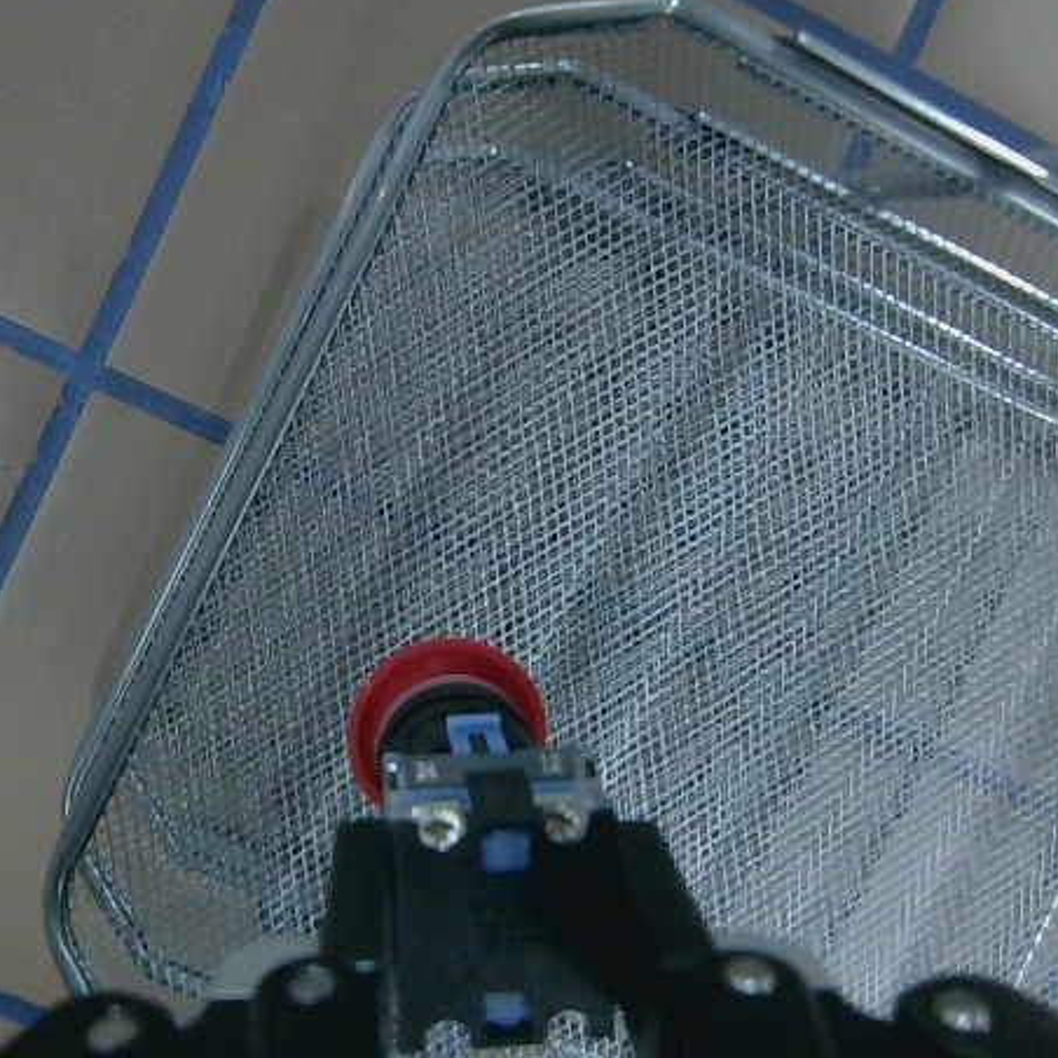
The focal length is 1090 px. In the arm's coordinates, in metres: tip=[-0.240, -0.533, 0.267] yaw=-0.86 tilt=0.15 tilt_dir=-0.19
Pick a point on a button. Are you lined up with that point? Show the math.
Button: pixel (441, 696)
Going straight down, the gripper lands at: (496, 888)
Error right in the picture ≈ -0.003 m
Error up in the picture ≈ 0.020 m
Picture right, in the arm's axes = (cos(yaw), sin(yaw)) = (cos(-0.86), sin(-0.86)) = (0.652, -0.758)
Picture up, in the arm's axes = (-sin(yaw), cos(yaw)) = (0.758, 0.652)
Move = error right · picture right + error up · picture up = -0.003 · (0.652, -0.758) + 0.020 · (0.758, 0.652) = (0.013, 0.015) m
Target = tip + move = (-0.240, -0.533) + (0.013, 0.015) = (-0.227, -0.518) m
Distance to move = √(0.013² + 0.015²) = 0.01985 m
Lined up (within 0.02 m)? 0.01985 < 0.02, so yes
